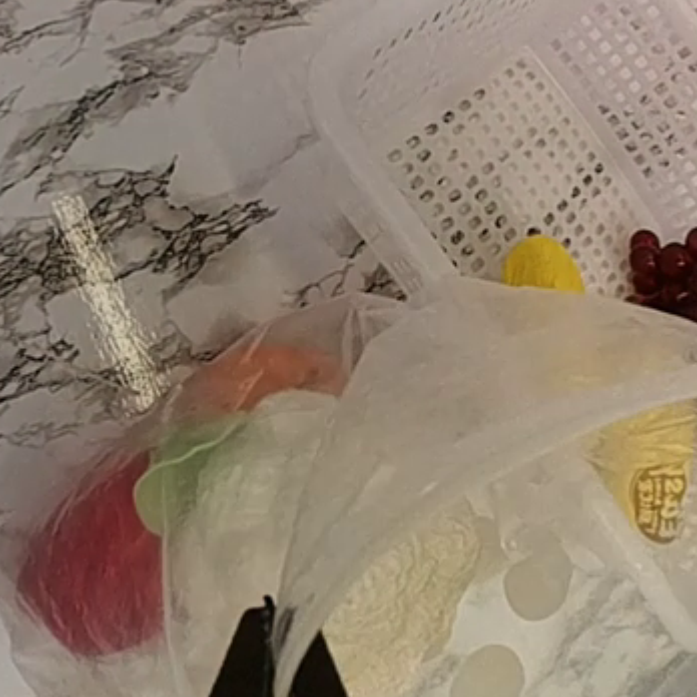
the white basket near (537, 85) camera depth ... 40.8 cm
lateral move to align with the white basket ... 17.2 cm right
